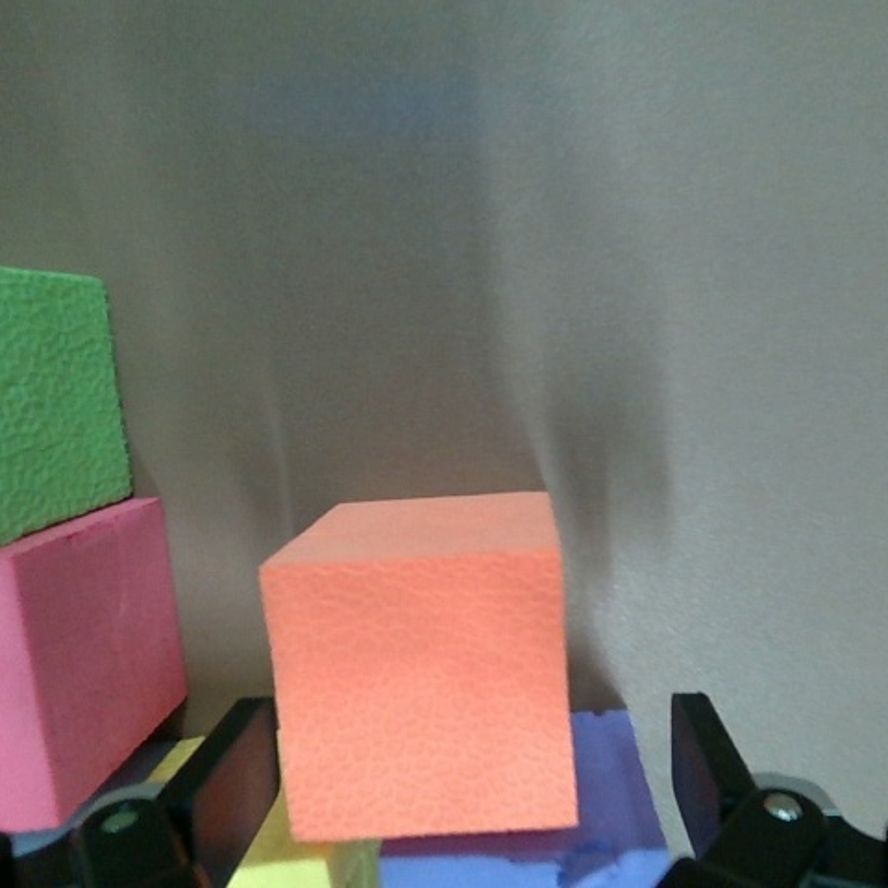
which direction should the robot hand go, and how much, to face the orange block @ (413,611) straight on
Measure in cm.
1.0cm left, then 3.3cm up
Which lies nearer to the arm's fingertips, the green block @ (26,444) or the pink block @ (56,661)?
the pink block
